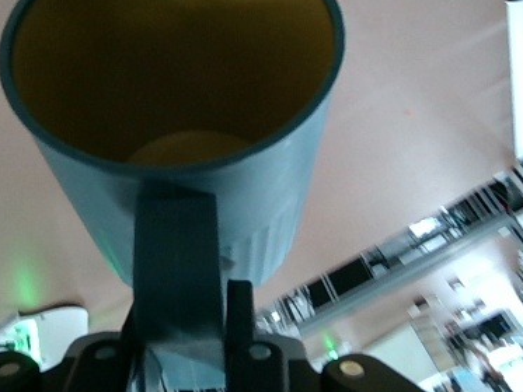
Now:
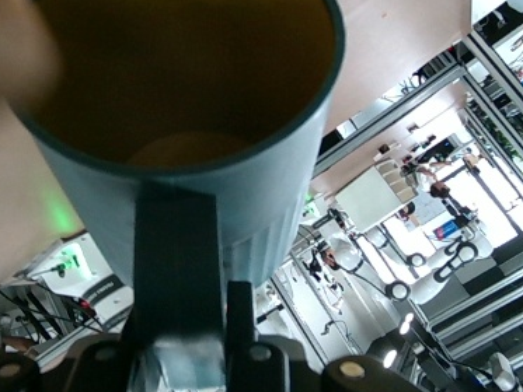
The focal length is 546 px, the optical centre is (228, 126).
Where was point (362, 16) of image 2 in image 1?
[380, 106]
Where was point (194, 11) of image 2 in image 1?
moved
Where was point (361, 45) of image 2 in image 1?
[381, 147]
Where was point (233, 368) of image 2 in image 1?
on the gripper
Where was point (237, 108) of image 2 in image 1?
moved
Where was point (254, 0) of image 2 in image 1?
moved
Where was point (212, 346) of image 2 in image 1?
moved
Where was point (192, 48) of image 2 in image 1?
moved
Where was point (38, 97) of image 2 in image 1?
moved
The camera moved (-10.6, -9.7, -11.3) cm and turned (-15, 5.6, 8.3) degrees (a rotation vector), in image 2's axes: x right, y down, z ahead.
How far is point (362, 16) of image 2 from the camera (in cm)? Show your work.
Same point in image 1: (380, 106)
Lens distortion: small
Corrected for the turn = (380, 106) rotated by (15, -5.6, -8.3) degrees = (315, -58)
Parallax in y = -58 - 16 = -74 px
Pixels from centre = -58 - 126 = -184 px
Depth = (focal length * move down - pixels from centre * move ahead) / parallax = (546 * (-9.7) - (-184) * (-11.3)) / (-74) = (-5296.2 - 2079.2) / (-74) = -7375.4 / (-74) = 99.7 cm
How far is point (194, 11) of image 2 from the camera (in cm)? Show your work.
Same point in image 1: it moved, so can't triangulate
Estimated depth: about 16.6 cm
